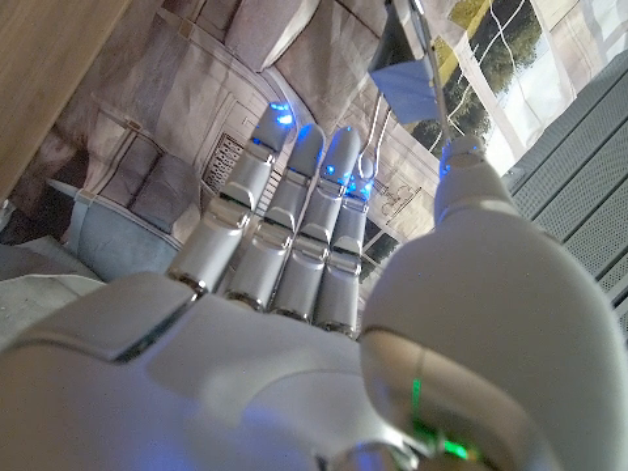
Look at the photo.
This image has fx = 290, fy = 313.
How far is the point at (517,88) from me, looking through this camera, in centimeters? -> 69.0 cm
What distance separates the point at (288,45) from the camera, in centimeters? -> 56.7 cm
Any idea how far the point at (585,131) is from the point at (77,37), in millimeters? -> 2047 mm
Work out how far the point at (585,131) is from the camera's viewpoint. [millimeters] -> 1502 mm
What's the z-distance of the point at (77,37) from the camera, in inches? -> 17.5 in
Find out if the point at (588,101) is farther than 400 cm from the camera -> No
